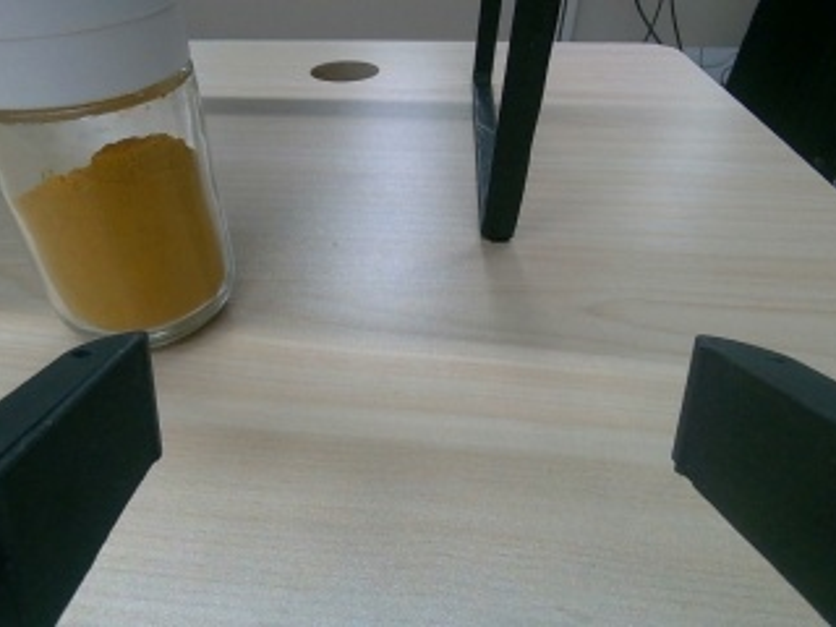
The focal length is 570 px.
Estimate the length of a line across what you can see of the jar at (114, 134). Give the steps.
True span ≈ 5.6 cm
Edge pixels: (1, 188), (197, 95)
Span in pixels = sqrt((197 - 1)^2 + (188 - 95)^2) = 217 px
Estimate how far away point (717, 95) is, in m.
0.35
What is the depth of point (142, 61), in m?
0.14
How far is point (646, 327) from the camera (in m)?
0.19
